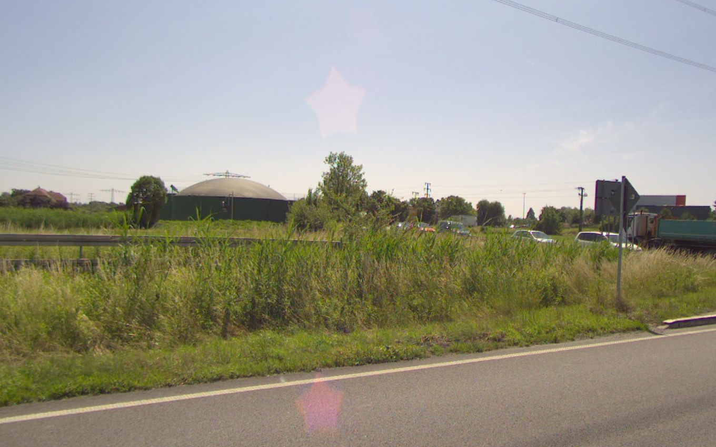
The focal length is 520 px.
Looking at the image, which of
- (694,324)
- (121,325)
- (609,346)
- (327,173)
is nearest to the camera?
(121,325)

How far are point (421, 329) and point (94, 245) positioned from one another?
1048cm

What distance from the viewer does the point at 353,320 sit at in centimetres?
893

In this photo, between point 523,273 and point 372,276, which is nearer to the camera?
point 372,276

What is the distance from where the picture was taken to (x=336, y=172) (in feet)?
241

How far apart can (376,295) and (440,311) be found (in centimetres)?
143

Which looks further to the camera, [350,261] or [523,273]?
[523,273]

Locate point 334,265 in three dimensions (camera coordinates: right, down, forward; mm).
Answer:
(-471, 815, 10269)

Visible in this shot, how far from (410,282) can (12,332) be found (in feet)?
22.8

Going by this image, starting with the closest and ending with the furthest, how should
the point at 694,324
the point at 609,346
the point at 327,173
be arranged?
the point at 609,346, the point at 694,324, the point at 327,173

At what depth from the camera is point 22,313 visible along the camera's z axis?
6810 millimetres

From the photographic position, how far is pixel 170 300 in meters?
8.18

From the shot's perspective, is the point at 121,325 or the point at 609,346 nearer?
the point at 121,325

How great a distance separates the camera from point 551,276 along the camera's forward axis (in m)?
12.7

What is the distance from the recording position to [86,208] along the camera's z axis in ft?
234

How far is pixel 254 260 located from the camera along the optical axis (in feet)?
30.0

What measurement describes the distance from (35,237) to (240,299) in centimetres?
856

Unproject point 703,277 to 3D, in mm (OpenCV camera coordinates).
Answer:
(11016, 1678, 16680)

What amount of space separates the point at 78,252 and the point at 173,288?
747cm

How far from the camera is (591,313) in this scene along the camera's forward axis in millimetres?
9495

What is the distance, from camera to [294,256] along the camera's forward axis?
9.26 m

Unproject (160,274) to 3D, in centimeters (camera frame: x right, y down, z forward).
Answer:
(-308, 77, 801)

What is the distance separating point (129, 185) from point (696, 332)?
3046 inches
